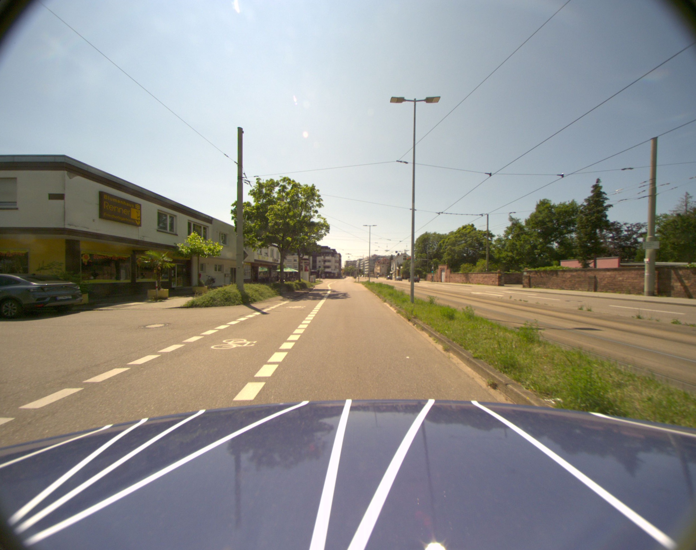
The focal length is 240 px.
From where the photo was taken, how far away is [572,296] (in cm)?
1827

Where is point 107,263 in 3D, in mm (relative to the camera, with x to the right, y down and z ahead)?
(-18896, -1071, 19071)

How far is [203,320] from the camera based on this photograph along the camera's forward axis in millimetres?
9269

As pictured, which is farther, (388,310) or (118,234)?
(118,234)

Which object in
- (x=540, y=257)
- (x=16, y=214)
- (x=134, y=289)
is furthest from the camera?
(x=540, y=257)

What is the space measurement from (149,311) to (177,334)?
228 inches

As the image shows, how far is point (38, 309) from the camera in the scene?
8.63 meters

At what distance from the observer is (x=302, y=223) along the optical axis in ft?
65.8

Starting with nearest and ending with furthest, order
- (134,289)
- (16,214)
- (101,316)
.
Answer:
(101,316) < (16,214) < (134,289)

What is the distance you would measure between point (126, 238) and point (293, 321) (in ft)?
42.7

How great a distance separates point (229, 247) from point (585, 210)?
3889cm

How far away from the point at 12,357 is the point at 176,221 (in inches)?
629

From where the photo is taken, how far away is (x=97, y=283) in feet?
48.6

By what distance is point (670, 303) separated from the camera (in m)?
13.0

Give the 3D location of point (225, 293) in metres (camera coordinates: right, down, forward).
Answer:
(-6.65, 0.84, 13.16)

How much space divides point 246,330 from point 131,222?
43.2 ft

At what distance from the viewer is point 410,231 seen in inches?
461

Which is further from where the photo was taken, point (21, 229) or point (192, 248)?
point (192, 248)

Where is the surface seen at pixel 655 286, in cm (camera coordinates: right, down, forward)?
(2037, 62, 1629)

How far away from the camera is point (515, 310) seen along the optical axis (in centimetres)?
1186

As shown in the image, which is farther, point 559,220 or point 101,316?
point 559,220

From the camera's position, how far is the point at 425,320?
7611 millimetres

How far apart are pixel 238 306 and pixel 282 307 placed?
2283 mm
